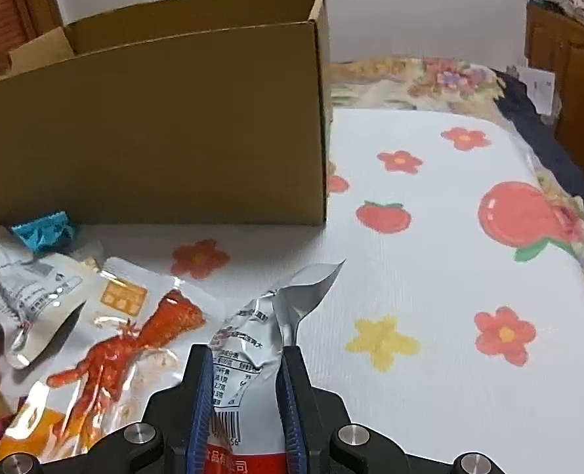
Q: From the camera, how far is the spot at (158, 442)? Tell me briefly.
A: I'd say 2.9 inches.
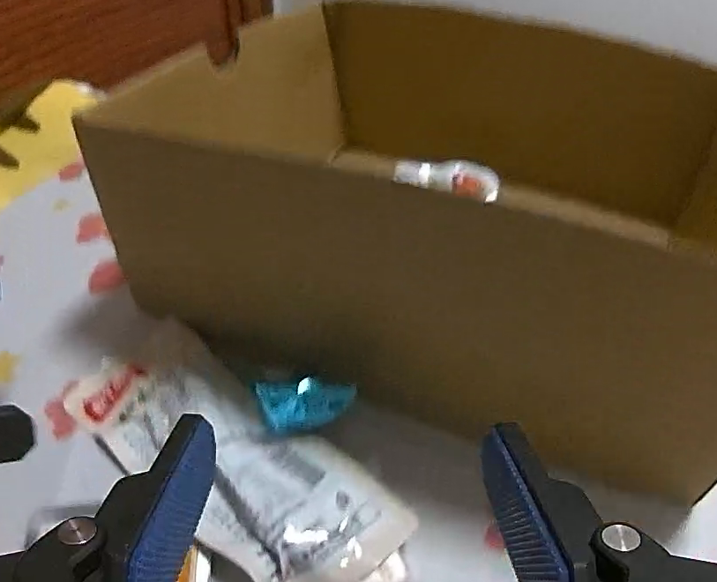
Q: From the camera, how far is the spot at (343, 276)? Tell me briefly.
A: I'd say 7.5 inches.
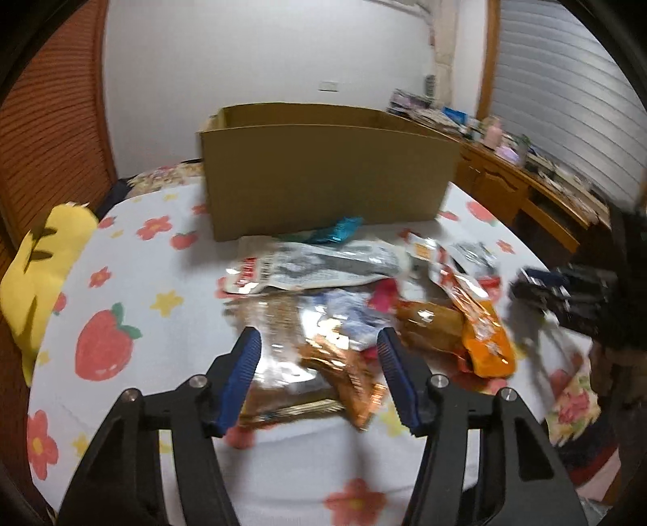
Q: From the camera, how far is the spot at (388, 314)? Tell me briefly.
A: I'd say 6.9 inches.
